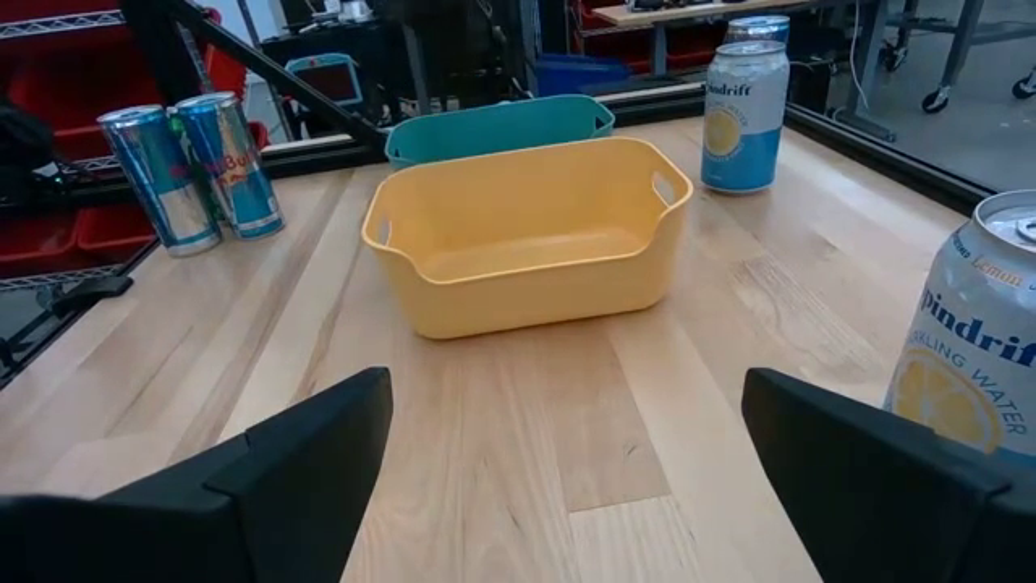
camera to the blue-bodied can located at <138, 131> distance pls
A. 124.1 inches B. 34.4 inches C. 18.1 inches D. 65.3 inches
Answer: C
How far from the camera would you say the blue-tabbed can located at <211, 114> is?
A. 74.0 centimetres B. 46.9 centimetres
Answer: B
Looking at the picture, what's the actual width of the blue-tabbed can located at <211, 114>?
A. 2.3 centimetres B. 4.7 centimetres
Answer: B
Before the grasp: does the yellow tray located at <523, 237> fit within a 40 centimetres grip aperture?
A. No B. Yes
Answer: B
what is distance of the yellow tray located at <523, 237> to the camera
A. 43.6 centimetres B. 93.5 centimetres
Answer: A
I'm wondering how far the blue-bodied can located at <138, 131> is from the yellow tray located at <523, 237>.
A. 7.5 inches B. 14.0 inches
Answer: B
